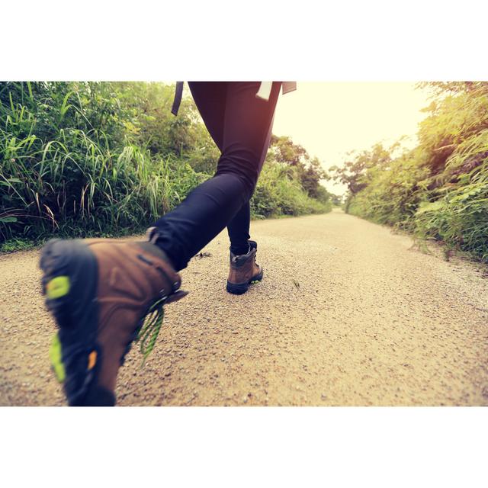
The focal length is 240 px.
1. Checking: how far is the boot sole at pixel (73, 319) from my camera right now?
About 0.362 m.
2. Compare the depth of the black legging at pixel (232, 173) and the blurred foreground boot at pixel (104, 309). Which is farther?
The black legging.
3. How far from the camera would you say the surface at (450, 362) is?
About 0.568 m.
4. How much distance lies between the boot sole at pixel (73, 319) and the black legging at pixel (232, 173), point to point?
About 0.424 m.
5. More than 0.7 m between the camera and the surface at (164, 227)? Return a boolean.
False
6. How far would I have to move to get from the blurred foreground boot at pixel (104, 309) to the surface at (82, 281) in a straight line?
About 0.054 m.
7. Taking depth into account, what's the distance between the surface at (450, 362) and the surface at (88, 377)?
About 0.762 m.
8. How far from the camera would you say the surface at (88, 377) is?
About 0.364 m.
